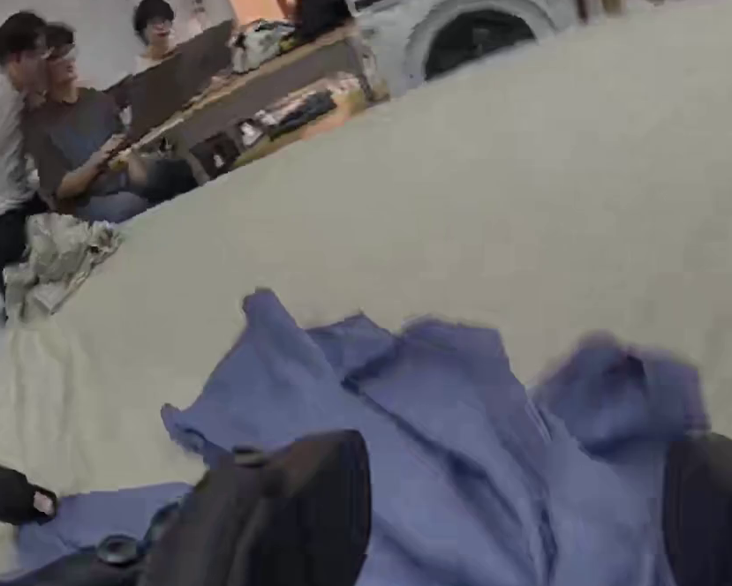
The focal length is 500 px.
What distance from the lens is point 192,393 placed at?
0.452 metres

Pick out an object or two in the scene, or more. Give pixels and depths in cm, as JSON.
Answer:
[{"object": "blue shirt", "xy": [476, 527], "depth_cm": 19.4}]

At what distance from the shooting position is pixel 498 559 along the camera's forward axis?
179 mm

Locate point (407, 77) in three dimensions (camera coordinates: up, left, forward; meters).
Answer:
(0.614, -0.099, 1.351)

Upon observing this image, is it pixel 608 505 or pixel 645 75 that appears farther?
pixel 645 75

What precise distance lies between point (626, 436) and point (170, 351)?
1.561 ft

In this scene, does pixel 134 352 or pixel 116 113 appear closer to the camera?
pixel 134 352

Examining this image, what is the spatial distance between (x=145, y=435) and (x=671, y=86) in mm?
654

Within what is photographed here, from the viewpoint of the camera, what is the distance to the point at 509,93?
681 mm

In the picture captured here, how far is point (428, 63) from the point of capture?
1.324m

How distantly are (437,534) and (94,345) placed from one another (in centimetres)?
64.8

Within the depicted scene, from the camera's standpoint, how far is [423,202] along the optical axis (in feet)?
1.692

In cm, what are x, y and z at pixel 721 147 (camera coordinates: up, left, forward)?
(11.5, -28.8, 32.6)

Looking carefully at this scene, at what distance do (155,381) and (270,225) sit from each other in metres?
0.285

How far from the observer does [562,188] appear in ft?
1.322

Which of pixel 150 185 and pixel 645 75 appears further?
pixel 150 185

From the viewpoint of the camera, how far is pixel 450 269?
39.3 cm

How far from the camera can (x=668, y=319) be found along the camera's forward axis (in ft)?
0.794
